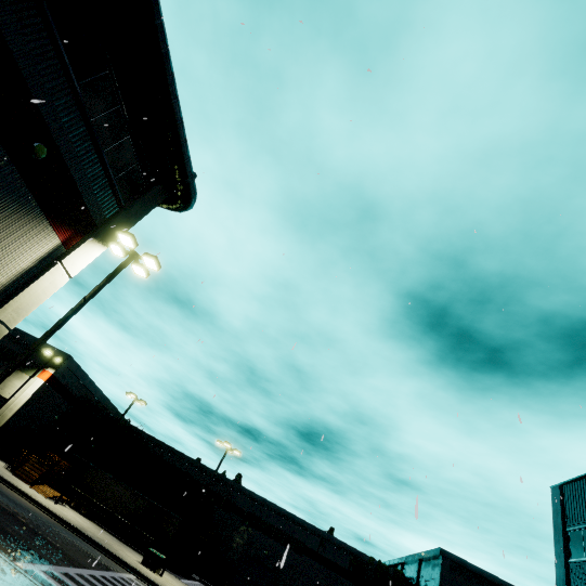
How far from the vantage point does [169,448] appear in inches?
2143

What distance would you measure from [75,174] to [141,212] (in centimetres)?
346

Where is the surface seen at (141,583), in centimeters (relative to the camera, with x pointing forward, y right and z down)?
(2216, -929, 1760)

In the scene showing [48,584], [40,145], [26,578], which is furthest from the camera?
[48,584]

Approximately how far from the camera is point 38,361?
128 ft

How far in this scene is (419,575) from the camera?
5480cm

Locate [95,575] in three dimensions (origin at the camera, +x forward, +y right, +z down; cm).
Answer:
(1737, -950, 1349)

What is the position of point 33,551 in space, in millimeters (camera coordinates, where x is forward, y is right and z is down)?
(14859, -10807, 10650)

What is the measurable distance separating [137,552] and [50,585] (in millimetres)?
23446

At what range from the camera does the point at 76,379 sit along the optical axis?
138ft

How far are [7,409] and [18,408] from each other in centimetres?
106

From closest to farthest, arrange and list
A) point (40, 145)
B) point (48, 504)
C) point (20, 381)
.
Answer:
point (40, 145)
point (48, 504)
point (20, 381)

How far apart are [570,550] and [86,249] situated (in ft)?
98.1

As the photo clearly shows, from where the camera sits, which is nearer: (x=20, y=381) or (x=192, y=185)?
(x=192, y=185)

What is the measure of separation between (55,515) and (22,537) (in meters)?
11.2

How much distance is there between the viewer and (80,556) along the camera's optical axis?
758 inches

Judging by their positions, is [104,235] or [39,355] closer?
[104,235]

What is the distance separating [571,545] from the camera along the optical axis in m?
21.3

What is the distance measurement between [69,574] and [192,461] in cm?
4114

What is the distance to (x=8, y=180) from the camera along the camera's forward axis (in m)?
9.66

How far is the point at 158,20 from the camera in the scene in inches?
423

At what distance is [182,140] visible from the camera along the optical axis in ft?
45.7
